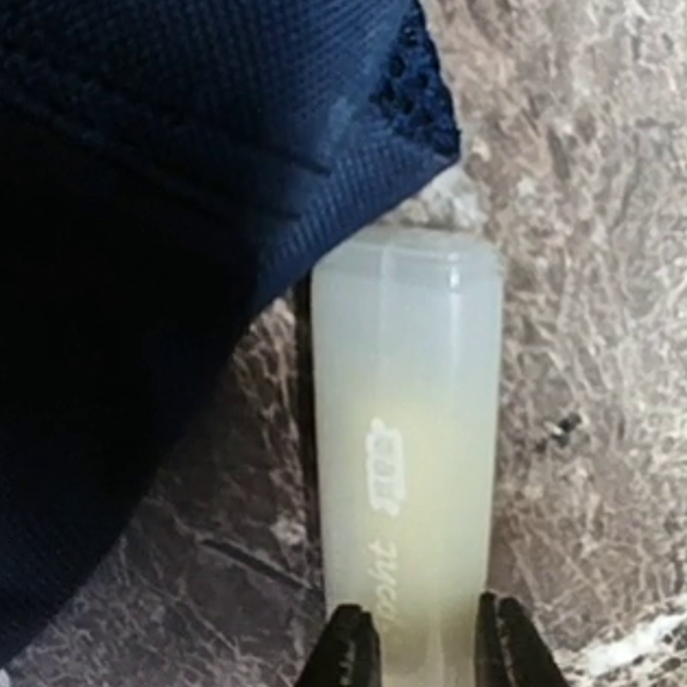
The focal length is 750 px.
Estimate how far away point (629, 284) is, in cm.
9.6
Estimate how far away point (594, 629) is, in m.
0.109
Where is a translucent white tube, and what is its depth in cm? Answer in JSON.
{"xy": [404, 302], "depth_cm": 8.6}
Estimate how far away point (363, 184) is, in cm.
7.9
